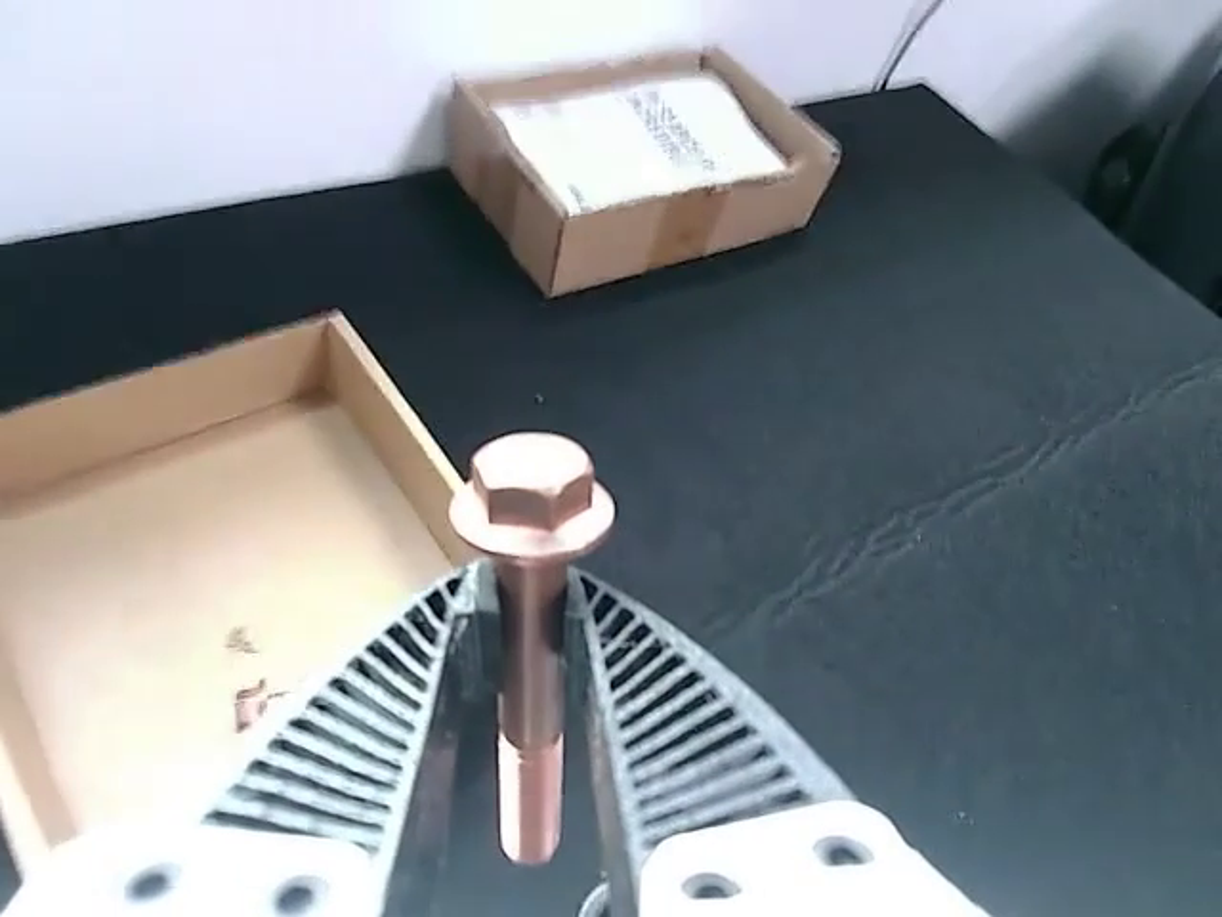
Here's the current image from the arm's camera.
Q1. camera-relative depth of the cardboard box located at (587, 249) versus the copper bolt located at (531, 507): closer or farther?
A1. Farther

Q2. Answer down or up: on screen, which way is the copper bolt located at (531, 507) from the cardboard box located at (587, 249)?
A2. Down

